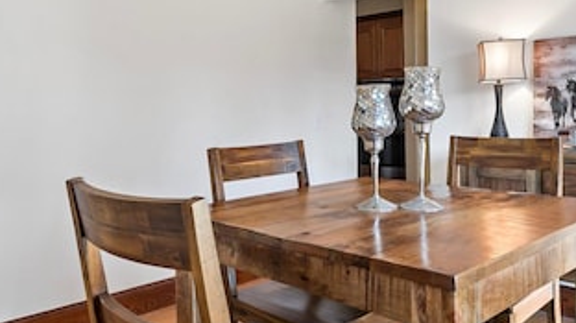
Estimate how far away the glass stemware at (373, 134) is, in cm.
158.2
